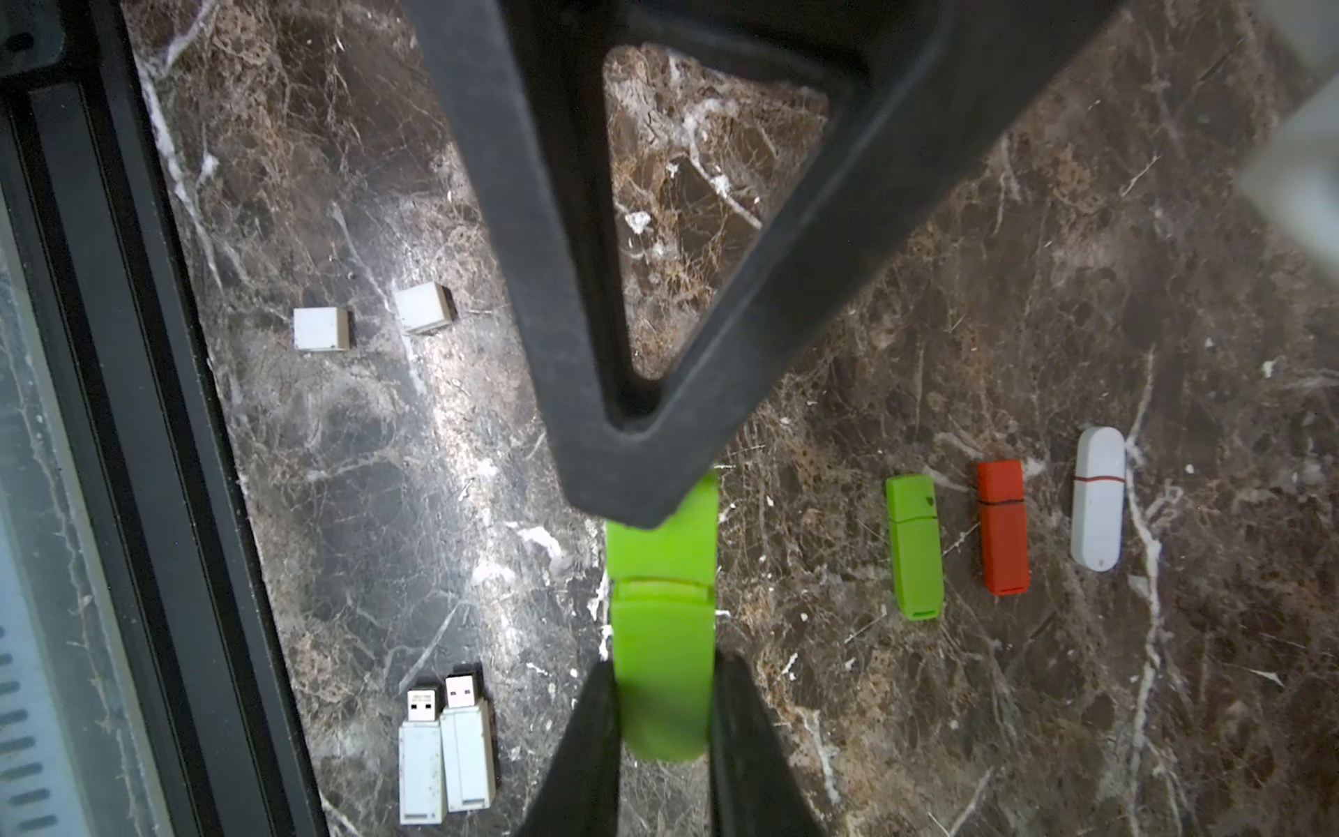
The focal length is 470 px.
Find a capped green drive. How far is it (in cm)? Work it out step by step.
Location: (915, 545)
Opposite edges: (909, 475), (922, 620)
Apparent size = √((922 − 909)² + (620 − 475)²) = 146 px
Physical size ≈ 6.0 cm
Distance from the camera = focal length × physical size ÷ apparent size = 470 × 6.0 ÷ 146 = 19.3 cm
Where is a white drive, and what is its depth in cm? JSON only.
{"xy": [1096, 496], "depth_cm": 20.8}
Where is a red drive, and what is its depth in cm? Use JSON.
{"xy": [1002, 524], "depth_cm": 20.6}
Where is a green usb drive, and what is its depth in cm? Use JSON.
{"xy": [664, 653], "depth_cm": 8.3}
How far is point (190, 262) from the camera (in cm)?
19.8
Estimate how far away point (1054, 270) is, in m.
0.212
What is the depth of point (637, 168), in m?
0.204
